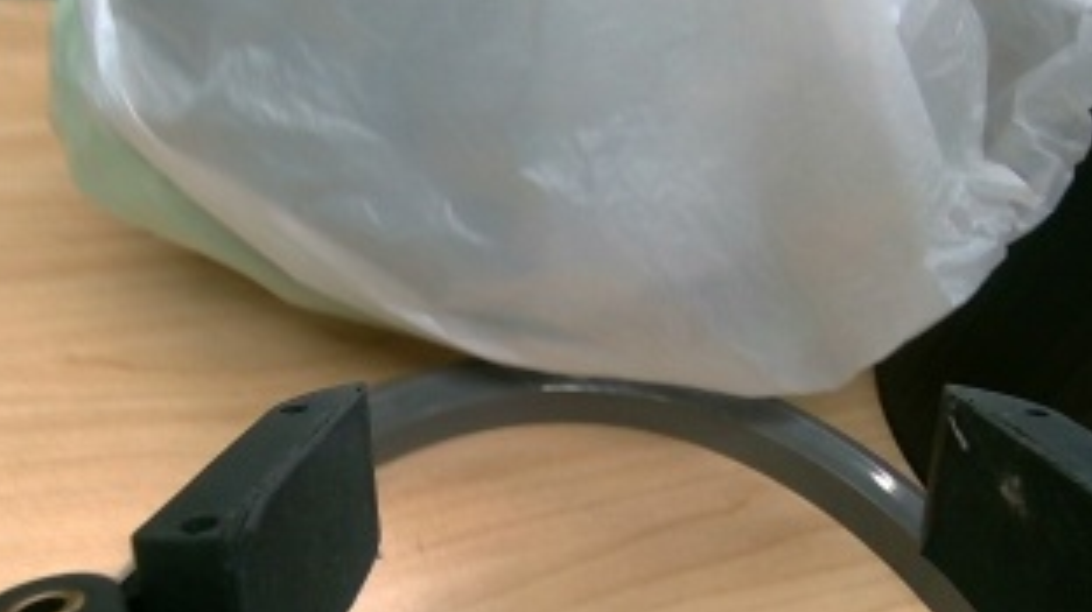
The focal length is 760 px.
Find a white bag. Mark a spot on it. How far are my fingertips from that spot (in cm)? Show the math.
Where the fingertips would meet: at (640, 440), depth ≈ 11.4 cm
White bag: at (663, 173), depth ≈ 16.7 cm
Ahead = object depth - fingertip depth = 16.7 - 11.4 = 5.3 cm
Right of the fingertips ≈ 1.0 cm
Down from the fingertips ≈ -5.5 cm
Straight-line distance = √(ahead² + right² + down²) = √(5.3² + 1.0² + (-5.5)²) = 7.7 cm
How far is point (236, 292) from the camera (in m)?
0.256
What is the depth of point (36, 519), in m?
0.192
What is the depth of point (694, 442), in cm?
25.6
